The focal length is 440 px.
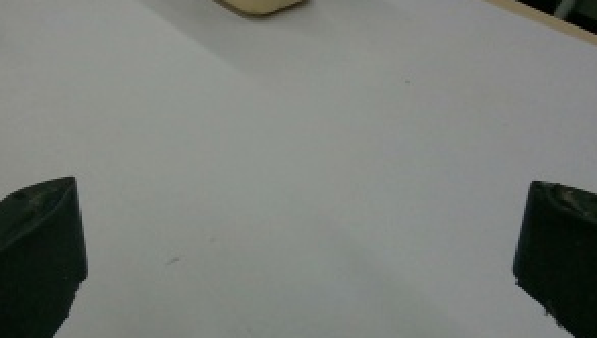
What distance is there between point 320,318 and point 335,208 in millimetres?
57

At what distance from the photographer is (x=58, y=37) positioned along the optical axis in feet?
0.905

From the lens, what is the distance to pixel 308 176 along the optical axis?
22.5 cm

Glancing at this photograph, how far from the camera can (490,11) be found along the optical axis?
404 millimetres

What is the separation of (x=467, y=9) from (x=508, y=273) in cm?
27.6

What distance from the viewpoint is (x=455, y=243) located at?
0.212 metres

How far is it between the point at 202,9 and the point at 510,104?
0.228m

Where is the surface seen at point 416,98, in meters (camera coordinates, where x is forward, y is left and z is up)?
(0.290, -0.075, 0.045)

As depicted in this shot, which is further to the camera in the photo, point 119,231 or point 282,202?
point 282,202

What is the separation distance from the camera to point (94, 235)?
0.180 m

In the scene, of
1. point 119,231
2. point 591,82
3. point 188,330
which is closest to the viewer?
point 188,330

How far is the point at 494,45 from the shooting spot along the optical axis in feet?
1.177

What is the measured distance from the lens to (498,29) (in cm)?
37.9

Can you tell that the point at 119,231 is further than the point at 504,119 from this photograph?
No

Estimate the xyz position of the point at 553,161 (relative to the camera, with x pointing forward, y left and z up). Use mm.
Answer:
(267, -145, 4)

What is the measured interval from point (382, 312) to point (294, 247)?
0.044 metres

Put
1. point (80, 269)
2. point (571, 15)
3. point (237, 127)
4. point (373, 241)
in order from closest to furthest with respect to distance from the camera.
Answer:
point (80, 269), point (373, 241), point (237, 127), point (571, 15)

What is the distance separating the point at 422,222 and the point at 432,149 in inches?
2.22

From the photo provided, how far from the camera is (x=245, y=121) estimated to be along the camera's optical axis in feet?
0.813

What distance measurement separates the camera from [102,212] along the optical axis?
188 millimetres

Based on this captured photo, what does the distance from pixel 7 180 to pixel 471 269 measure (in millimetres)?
213

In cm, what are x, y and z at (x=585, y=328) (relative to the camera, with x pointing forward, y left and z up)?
(7.9, -4.8, -2.7)

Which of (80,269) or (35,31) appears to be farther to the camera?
(35,31)
